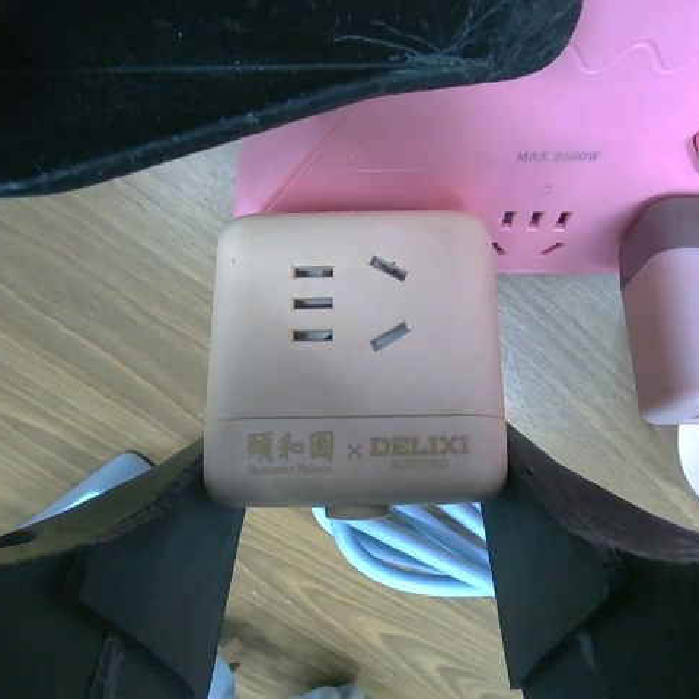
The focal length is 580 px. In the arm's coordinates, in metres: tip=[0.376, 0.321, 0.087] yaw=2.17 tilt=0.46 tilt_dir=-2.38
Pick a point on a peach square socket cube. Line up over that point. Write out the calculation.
Peach square socket cube: pixel (356, 357)
Going straight down, the gripper lands at: (364, 428)
Offset right in the picture ~ 0.003 m
Offset up in the picture ~ 0.034 m
Picture right, in the arm's axes = (cos(yaw), sin(yaw)) = (cos(2.17), sin(2.17)) = (-0.564, 0.826)
Picture up, in the arm's axes = (-sin(yaw), cos(yaw)) = (-0.826, -0.564)
Move = offset right * picture right + offset up * picture up = 0.003 * (-0.564, 0.826) + 0.034 * (-0.826, -0.564) = (-0.030, -0.017) m
Goal = tip + move = (0.376, 0.321) + (-0.030, -0.017) = (0.346, 0.304) m
Distance to move = sqrt((-0.030)**2 + (-0.017)**2) = 0.034 m
Lined up already (within 0.02 m)? 0.034 >= 0.02, so no
